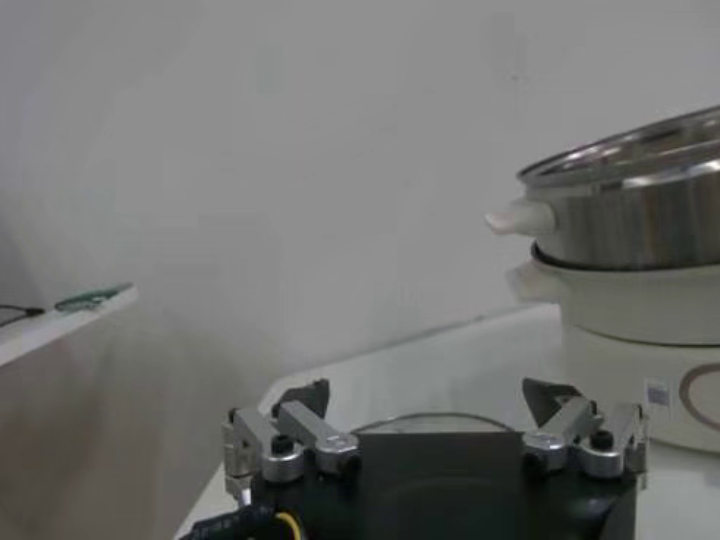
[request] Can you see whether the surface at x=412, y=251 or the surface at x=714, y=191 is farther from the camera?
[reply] the surface at x=412, y=251
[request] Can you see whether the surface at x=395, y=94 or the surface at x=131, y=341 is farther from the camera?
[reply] the surface at x=131, y=341
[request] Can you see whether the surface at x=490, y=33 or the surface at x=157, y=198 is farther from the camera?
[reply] the surface at x=157, y=198
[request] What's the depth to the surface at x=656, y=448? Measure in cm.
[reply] 34.3 cm
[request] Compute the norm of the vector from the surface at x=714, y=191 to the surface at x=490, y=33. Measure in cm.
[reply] 47.8 cm
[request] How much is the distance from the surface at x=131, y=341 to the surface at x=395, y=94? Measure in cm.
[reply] 57.2 cm
